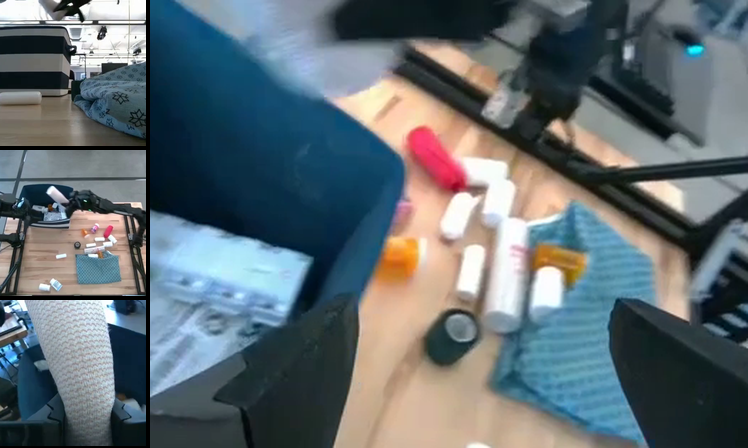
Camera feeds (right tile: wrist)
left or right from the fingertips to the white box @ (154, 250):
Left
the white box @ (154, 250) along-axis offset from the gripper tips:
21.2 centimetres
